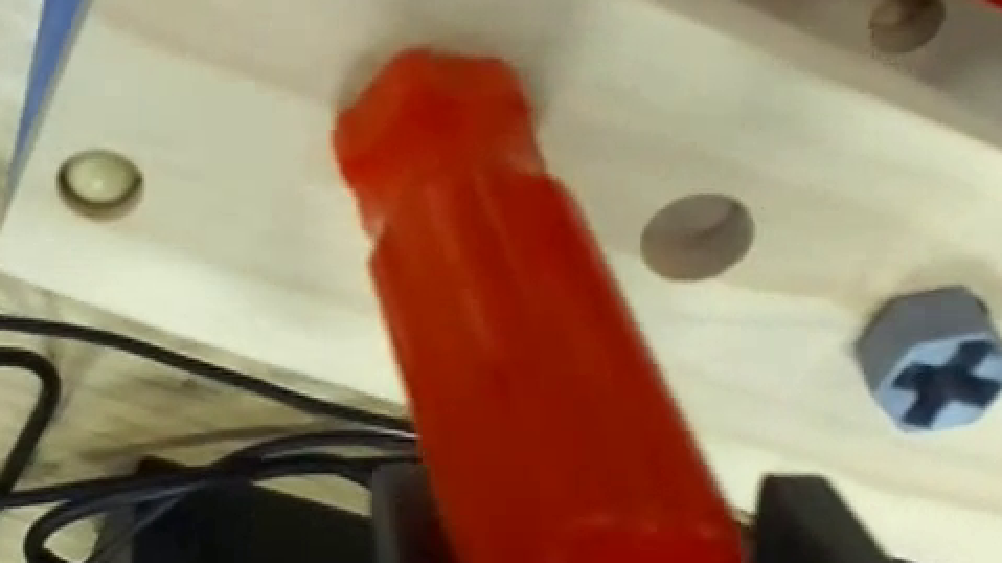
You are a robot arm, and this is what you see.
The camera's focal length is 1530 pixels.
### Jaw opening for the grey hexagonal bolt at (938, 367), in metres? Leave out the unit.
0.018

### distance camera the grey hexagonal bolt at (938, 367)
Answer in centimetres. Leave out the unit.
21.5

